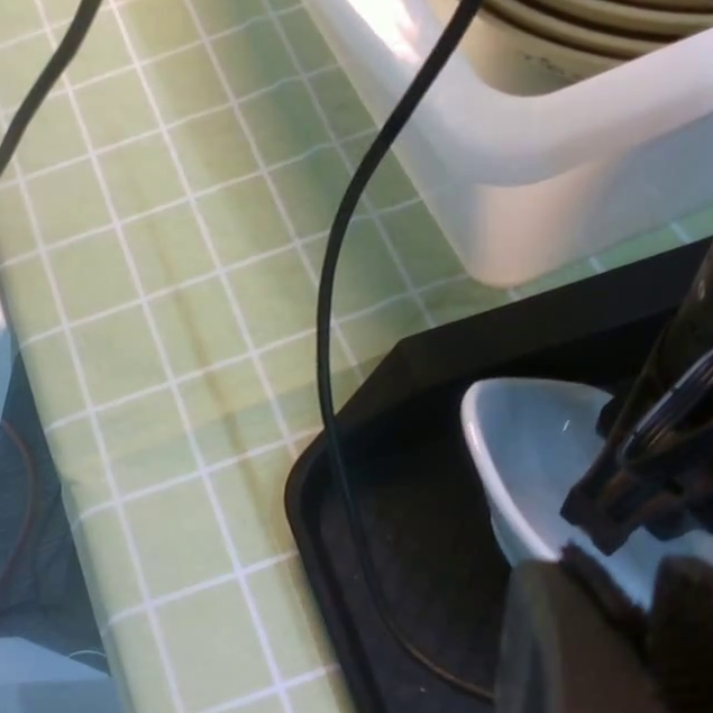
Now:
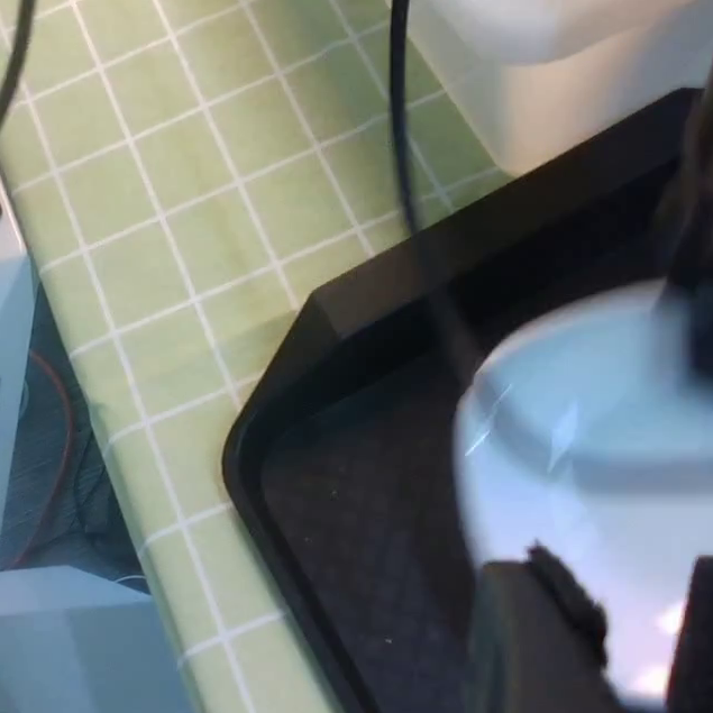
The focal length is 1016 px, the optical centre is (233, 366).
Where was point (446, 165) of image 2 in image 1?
[420, 268]
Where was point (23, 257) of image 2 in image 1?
[3, 330]
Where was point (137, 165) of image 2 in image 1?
[123, 248]
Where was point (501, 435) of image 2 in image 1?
moved
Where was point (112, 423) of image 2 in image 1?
[83, 499]
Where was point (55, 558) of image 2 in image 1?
[8, 629]
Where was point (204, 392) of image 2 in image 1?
[178, 474]
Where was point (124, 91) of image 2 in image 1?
[113, 177]
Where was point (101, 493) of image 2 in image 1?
[59, 564]
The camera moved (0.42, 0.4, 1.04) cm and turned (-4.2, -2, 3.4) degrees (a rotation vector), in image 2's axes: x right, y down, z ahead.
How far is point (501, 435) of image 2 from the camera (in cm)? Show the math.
Match in image 1: it moved, so can't triangulate
Depth ≈ 33.6 cm
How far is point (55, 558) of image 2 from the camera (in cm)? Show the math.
Match in image 1: (8, 629)
Lens distortion: small
Corrected for the turn = (8, 629) rotated by (4.2, 2, -3.4) degrees = (62, 561)
Shift in x = 62 - 55 = 7 px, too small to triangulate
Depth ≈ 118.9 cm
